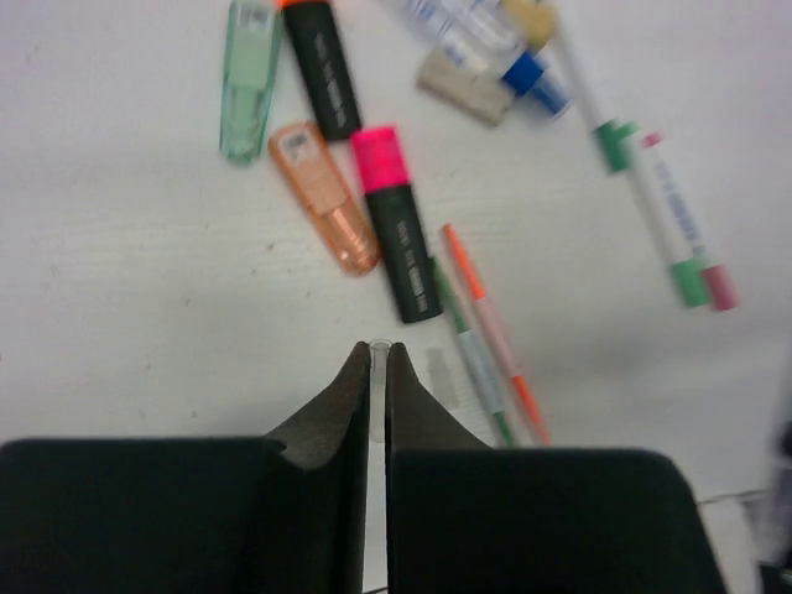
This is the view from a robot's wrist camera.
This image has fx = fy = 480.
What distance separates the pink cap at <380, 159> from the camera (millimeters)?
Approximately 274 millimeters
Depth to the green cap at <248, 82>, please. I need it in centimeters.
Approximately 27 centimeters
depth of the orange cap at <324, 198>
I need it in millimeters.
Approximately 274 millimeters
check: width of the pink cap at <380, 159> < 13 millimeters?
No
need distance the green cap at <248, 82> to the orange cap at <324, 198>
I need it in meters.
Approximately 0.08 meters
